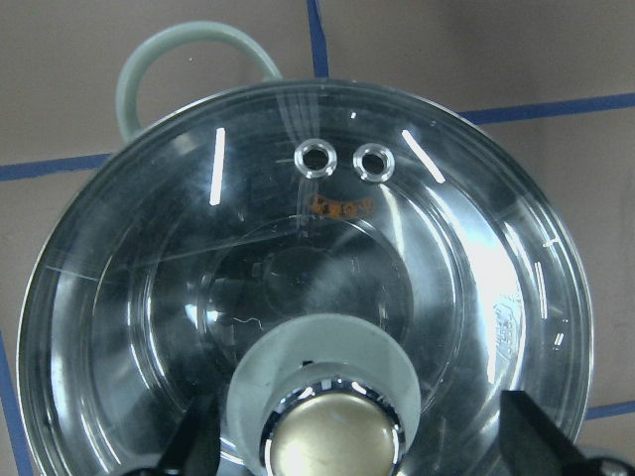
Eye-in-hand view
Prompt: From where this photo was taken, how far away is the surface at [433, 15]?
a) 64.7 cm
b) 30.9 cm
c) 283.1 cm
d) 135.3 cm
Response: b) 30.9 cm

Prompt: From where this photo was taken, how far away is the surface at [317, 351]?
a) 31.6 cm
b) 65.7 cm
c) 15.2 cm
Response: c) 15.2 cm

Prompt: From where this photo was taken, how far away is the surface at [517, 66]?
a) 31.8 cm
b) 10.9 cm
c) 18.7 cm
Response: a) 31.8 cm

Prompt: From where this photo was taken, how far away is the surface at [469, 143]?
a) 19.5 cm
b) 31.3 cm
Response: a) 19.5 cm

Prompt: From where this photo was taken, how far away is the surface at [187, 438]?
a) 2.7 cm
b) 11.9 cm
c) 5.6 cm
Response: b) 11.9 cm

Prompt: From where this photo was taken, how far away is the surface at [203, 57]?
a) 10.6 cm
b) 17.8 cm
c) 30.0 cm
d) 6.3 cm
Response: c) 30.0 cm

